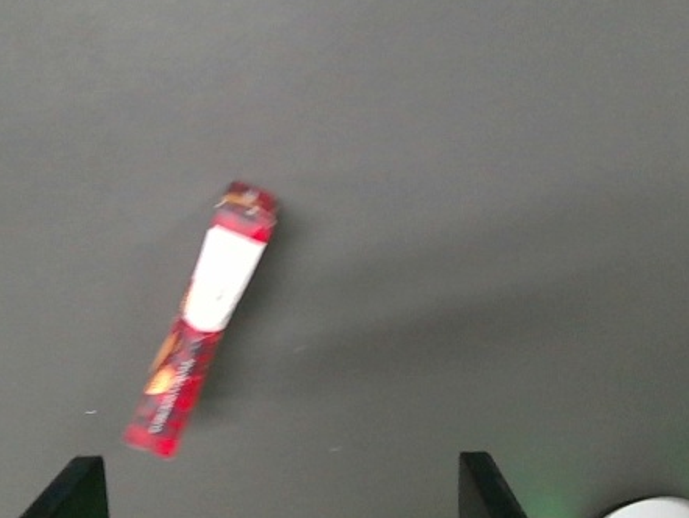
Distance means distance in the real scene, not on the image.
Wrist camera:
Any idea how far the spot at (339,25) is from the spot at (596,81)? Roughly is fine. Tell me briefly.
=> Around 22 cm, point to point.
Is the spot at (354,512) further away from the camera than the spot at (596,81)?
=> yes
The spot at (353,155): less than 30 cm from camera?
=> no
